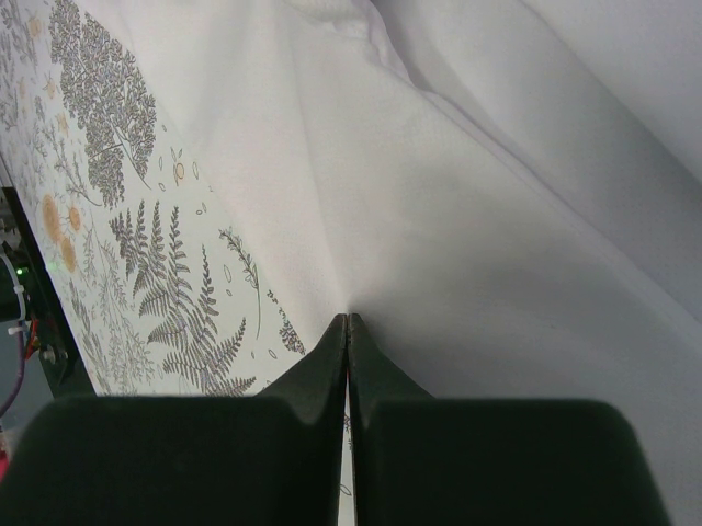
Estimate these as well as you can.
The surface at column 400, row 209 sits 0.13 metres from the camera.
The range from the camera to the surface at column 88, row 233 is 0.31 metres.
The image puts the surface at column 682, row 483 at a depth of 0.10 metres.
For the surface at column 53, row 387 versus the surface at column 681, row 230, closer to the camera is the surface at column 681, row 230.
The depth of the surface at column 579, row 153 is 0.10 metres.
The camera depth at the surface at column 559, row 86 is 0.10 metres.
